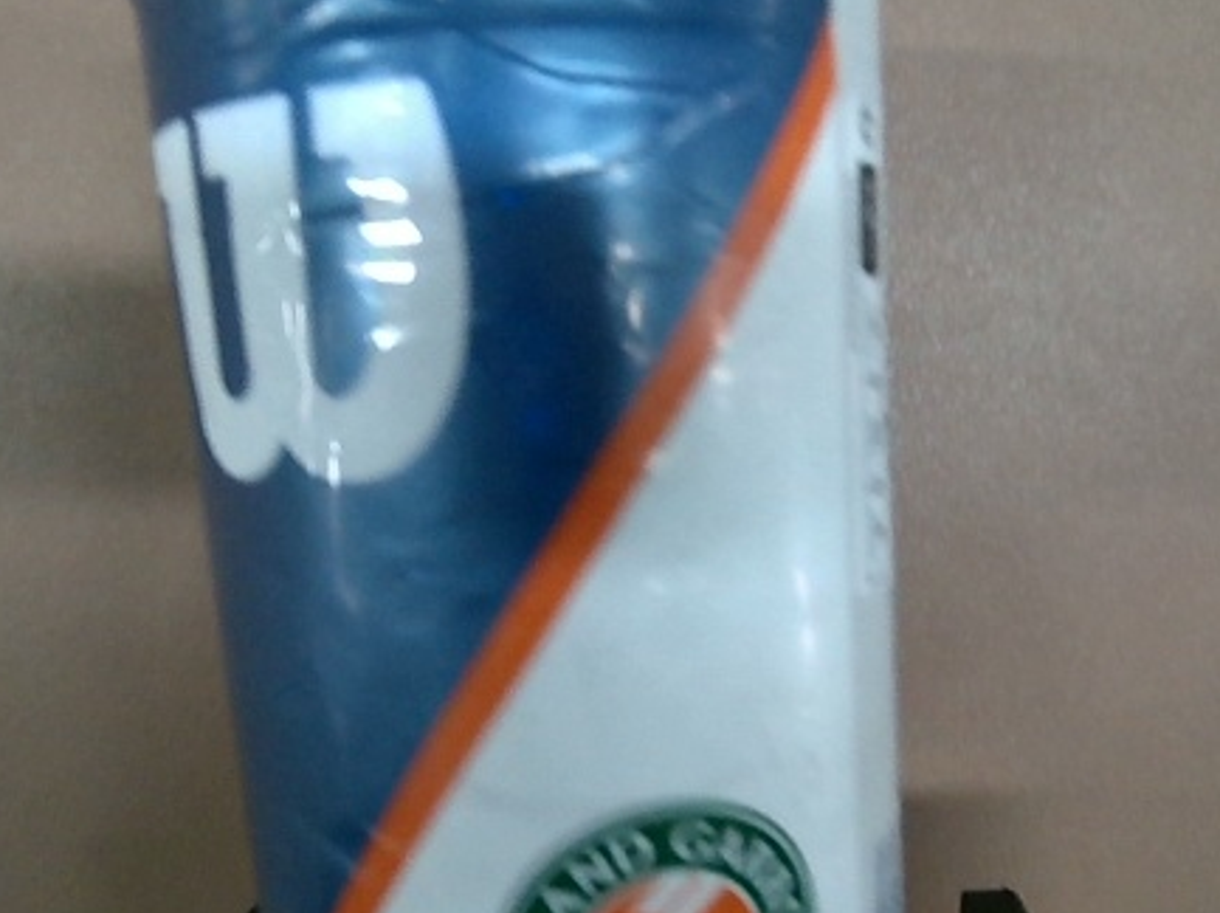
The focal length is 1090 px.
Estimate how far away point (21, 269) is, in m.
0.147
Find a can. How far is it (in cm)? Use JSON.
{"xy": [517, 111], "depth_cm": 8.6}
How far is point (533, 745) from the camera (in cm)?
9.5
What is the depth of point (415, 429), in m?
0.090
